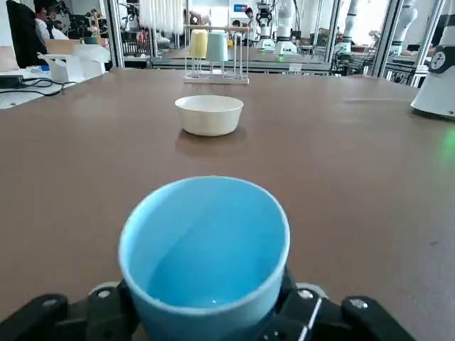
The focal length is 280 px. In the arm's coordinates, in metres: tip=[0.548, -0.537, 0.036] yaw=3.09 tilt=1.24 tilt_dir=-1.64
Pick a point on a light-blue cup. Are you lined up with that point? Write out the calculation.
Light-blue cup: at (204, 246)
Spot straight below the gripper: (214, 263)
Offset right in the picture: about -0.006 m
Offset up in the picture: about 0.002 m
Picture right, in the arm's axes = (cos(yaw), sin(yaw)) = (cos(3.09), sin(3.09)) = (-0.999, 0.052)
Picture up, in the arm's axes = (-sin(yaw), cos(yaw)) = (-0.052, -0.999)
Move = offset right * picture right + offset up * picture up = -0.006 * (-0.999, 0.052) + 0.002 * (-0.052, -0.999) = (0.006, -0.002) m
Target = tip + move = (0.548, -0.537) + (0.006, -0.002) = (0.554, -0.539) m
Length of the move = sqrt(0.006^2 + (-0.002)^2) = 0.006 m
Lined up (within 0.02 m)? 0.006 < 0.02, so yes
